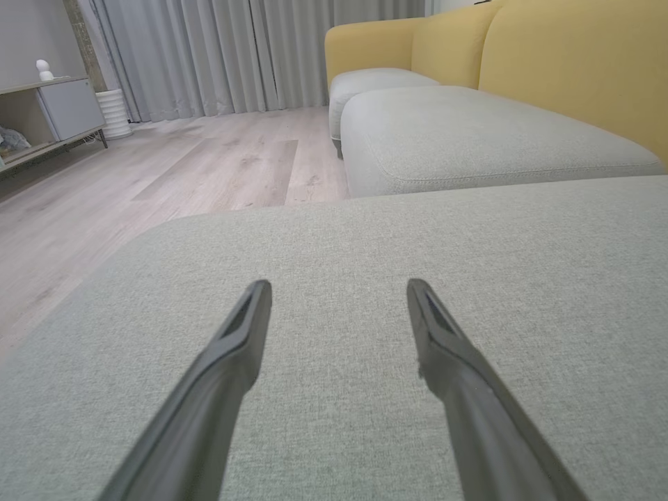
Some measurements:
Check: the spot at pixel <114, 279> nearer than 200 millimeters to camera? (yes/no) No.
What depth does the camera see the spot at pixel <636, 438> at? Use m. 0.150 meters.
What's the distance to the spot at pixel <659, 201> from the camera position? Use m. 0.339 meters.
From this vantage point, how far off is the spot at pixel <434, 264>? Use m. 0.278 meters.
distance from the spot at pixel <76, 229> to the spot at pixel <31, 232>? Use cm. 21.2 centimeters.
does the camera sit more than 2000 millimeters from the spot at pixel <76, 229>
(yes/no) No.
